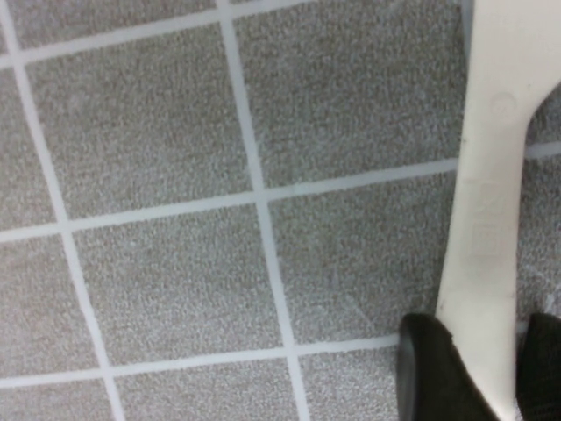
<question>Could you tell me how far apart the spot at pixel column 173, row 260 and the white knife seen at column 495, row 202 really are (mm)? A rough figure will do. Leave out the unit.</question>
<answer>76</answer>
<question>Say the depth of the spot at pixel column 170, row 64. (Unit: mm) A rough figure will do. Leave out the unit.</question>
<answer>122</answer>
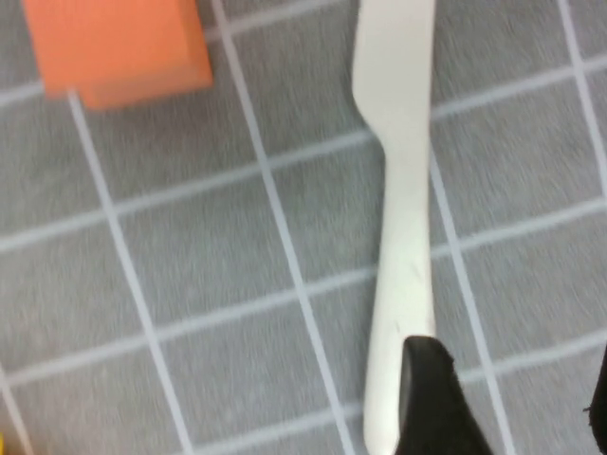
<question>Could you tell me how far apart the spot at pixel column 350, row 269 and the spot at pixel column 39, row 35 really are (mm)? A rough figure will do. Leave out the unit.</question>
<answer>113</answer>
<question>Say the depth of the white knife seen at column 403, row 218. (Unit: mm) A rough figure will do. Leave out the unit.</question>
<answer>183</answer>
